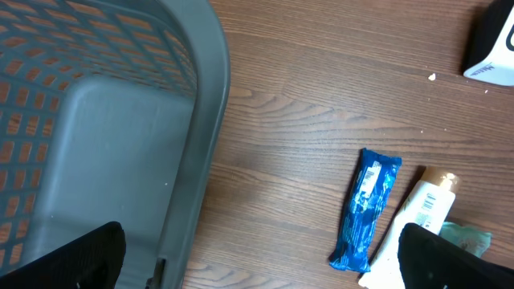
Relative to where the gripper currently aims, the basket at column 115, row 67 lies 18.6 cm left and 1.5 cm up.
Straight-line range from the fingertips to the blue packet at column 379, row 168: 34.0 cm.
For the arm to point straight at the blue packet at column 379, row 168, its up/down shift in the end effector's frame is 12.7 cm down.
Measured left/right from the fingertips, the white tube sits 23.9 cm right.
